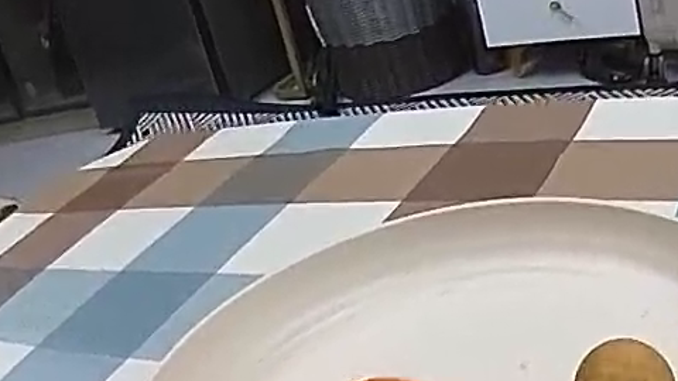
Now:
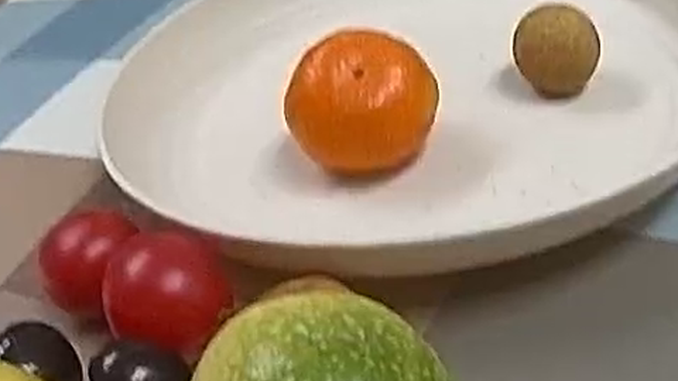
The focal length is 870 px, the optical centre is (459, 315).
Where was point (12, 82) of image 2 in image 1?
[46, 377]
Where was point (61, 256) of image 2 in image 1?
out of view
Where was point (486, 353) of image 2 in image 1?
out of view
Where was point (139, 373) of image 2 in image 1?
out of view
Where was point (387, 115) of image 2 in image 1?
out of view
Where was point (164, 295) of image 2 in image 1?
out of view
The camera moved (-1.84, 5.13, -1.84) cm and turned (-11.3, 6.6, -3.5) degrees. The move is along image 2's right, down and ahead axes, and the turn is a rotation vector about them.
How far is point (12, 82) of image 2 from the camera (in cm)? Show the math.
Match in image 1: (46, 377)
Lens distortion: too large to triangulate
Depth by eye ≈ 33.4 cm
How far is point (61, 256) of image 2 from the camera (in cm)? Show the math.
Match in image 1: out of view, so can't triangulate
Depth by eye ≈ 20.1 cm
